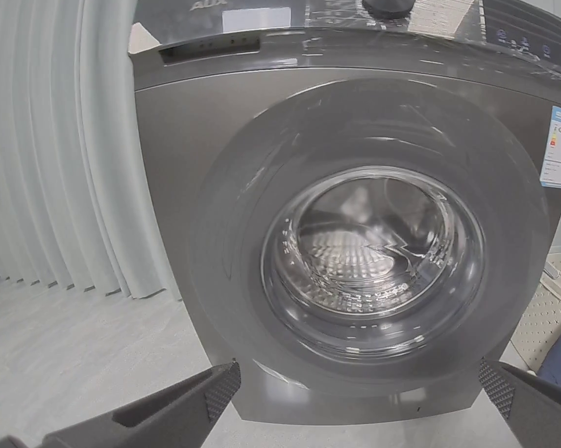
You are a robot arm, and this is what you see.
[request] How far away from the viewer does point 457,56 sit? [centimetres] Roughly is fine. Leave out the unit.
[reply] 19
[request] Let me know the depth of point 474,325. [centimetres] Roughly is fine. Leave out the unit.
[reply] 28
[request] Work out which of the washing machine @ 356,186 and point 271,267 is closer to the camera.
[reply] washing machine @ 356,186
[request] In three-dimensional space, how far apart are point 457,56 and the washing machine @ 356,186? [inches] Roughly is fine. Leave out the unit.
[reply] 7
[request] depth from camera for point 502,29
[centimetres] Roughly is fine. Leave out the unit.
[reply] 17
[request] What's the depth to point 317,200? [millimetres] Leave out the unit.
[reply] 305
